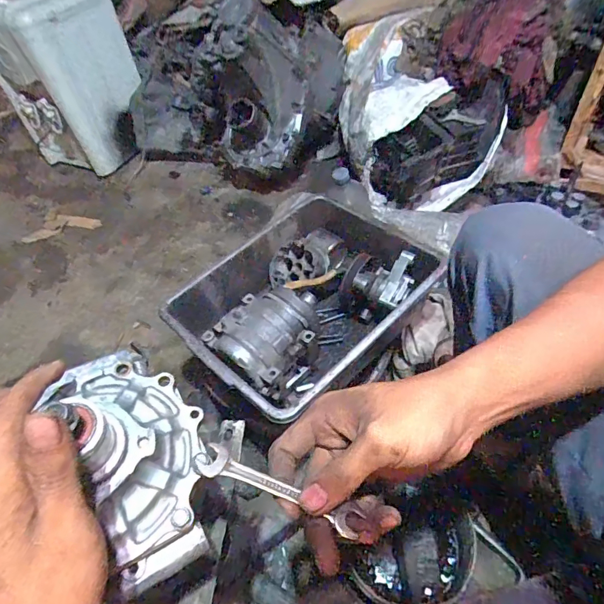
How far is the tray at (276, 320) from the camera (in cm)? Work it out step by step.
Edge pixels: (218, 378), (388, 227)
True size ≈ 39.8 cm
Apparent size = √((388 - 218)² + (378 - 227)²) = 227 px
Focal length ≈ 430 px
Distance = focal length · true size / apparent size = 430 · 39.8 / 227 = 75.4 cm
